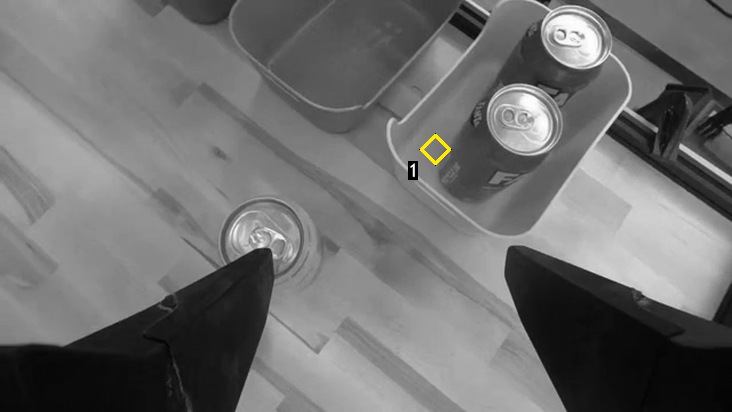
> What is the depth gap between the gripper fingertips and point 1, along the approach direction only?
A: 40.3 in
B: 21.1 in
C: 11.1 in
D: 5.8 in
C
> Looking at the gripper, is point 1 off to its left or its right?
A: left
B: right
B
